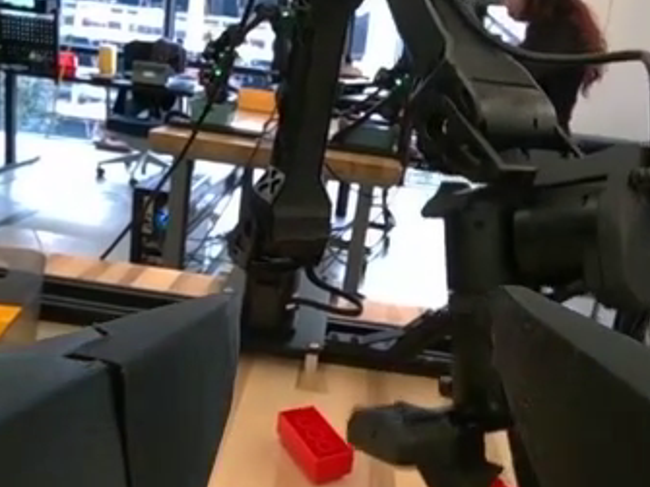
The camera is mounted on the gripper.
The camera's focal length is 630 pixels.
nearest to cam (point x=18, y=111|point x=466, y=109) ... point x=466, y=109
nearest to cam (point x=16, y=136|point x=144, y=367) ... point x=144, y=367
nearest to cam (point x=260, y=435|point x=590, y=336) ... point x=590, y=336
depth reading for point x=200, y=476 (cm) ... 9
3D distance between point x=16, y=136 and point x=18, y=111 (cm) ... 18
